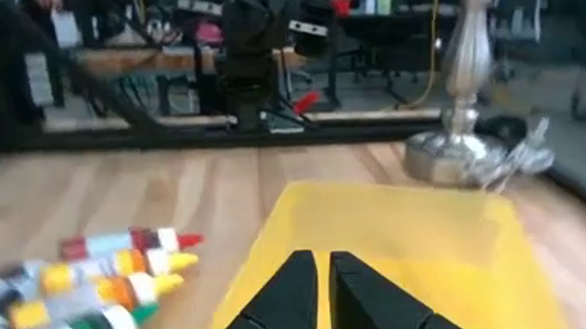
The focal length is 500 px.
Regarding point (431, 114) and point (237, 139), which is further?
point (431, 114)

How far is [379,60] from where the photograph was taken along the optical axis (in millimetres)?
4508

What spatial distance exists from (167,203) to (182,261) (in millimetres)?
163

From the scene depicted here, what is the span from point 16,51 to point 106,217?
330 mm

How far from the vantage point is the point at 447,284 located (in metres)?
0.408

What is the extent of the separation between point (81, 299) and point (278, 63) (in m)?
0.467

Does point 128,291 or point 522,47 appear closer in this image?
point 128,291

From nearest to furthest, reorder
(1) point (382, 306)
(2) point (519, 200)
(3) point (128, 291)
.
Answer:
1. (1) point (382, 306)
2. (3) point (128, 291)
3. (2) point (519, 200)

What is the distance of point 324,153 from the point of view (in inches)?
28.55

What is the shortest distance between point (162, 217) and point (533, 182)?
0.449 metres

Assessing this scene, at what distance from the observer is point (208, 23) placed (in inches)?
21.68

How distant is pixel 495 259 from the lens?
421 millimetres

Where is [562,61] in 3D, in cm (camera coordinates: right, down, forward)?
(263.3, -100.3, 491.8)

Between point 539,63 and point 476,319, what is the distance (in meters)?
5.303

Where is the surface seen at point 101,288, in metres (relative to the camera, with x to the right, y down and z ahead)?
(-0.137, 0.089, 0.345)

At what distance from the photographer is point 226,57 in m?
0.700

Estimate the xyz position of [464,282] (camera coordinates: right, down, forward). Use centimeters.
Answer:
(14.3, 9.9, 41.0)

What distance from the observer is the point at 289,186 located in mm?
436

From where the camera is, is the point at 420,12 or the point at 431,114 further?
the point at 420,12

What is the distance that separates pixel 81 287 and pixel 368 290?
31.7cm

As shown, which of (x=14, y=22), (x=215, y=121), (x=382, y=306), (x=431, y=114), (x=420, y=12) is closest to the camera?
(x=382, y=306)

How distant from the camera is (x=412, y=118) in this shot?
0.832 m

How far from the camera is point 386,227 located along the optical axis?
0.442 meters
